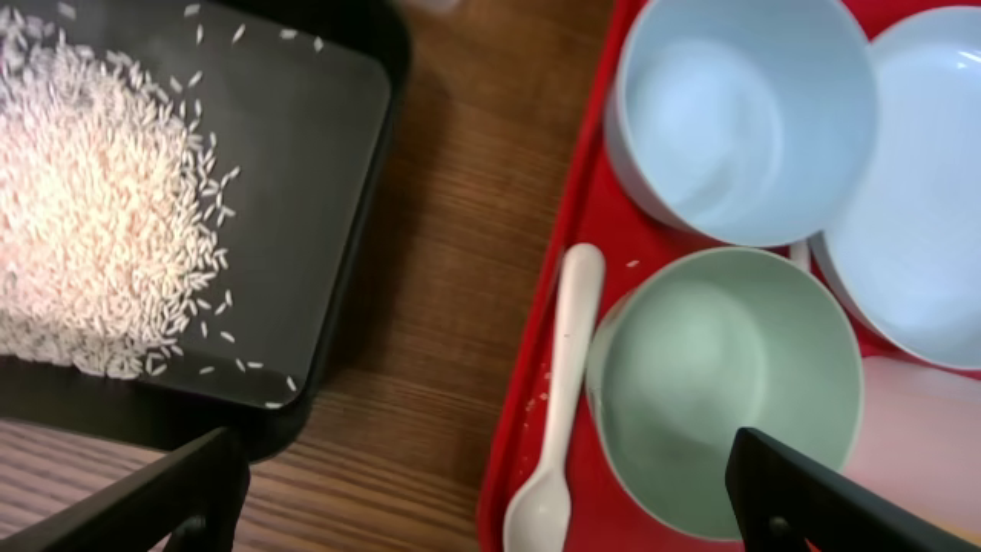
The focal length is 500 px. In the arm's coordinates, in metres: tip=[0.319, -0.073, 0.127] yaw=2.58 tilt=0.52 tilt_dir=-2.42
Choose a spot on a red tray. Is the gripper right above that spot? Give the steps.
Red tray: at (601, 220)
Going straight down, the gripper lands at: (441, 361)
Gap right in the image ≈ 0.076 m
Gap up in the image ≈ 0.068 m
Image right, in the arm's axes = (cos(yaw), sin(yaw)) = (cos(2.58), sin(2.58)) = (-0.846, 0.533)
Image up, in the arm's axes = (-sin(yaw), cos(yaw)) = (-0.533, -0.846)
Move = gap right * image right + gap up * image up = 0.076 * (-0.846, 0.533) + 0.068 * (-0.533, -0.846) = (-0.101, -0.017) m
New position = tip + move = (0.319, -0.073) + (-0.101, -0.017) = (0.218, -0.090) m
Distance to move = sqrt((-0.101)^2 + (-0.017)^2) = 0.102 m
Lined up (within 0.02 m)? 0.102 >= 0.02, so no
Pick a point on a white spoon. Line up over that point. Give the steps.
White spoon: at (540, 508)
Going straight down, the gripper lands at: (441, 361)
Gap right in the image ≈ 0.046 m
Gap up in the image ≈ -0.068 m
Image right, in the arm's axes = (cos(yaw), sin(yaw)) = (cos(2.58), sin(2.58)) = (-0.846, 0.533)
Image up, in the arm's axes = (-sin(yaw), cos(yaw)) = (-0.533, -0.846)
Move = gap right * image right + gap up * image up = 0.046 * (-0.846, 0.533) + (-0.068) * (-0.533, -0.846) = (-0.003, 0.082) m
New position = tip + move = (0.319, -0.073) + (-0.003, 0.082) = (0.316, 0.009) m
Distance to move = sqrt((-0.003)^2 + 0.082^2) = 0.082 m
Lined up before the move (within 0.02 m)? 0.082 >= 0.02, so no
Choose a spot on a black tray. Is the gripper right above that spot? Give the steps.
Black tray: at (301, 105)
Going straight down, the gripper lands at: (441, 361)
Gap right in the image ≈ -0.063 m
Gap up in the image ≈ 0.114 m
Image right, in the arm's axes = (cos(yaw), sin(yaw)) = (cos(2.58), sin(2.58)) = (-0.846, 0.533)
Image up, in the arm's axes = (-sin(yaw), cos(yaw)) = (-0.533, -0.846)
Move = gap right * image right + gap up * image up = -0.063 * (-0.846, 0.533) + 0.114 * (-0.533, -0.846) = (-0.007, -0.130) m
New position = tip + move = (0.319, -0.073) + (-0.007, -0.130) = (0.312, -0.203) m
Distance to move = sqrt((-0.007)^2 + (-0.130)^2) = 0.130 m
Lined up (within 0.02 m)? 0.130 >= 0.02, so no
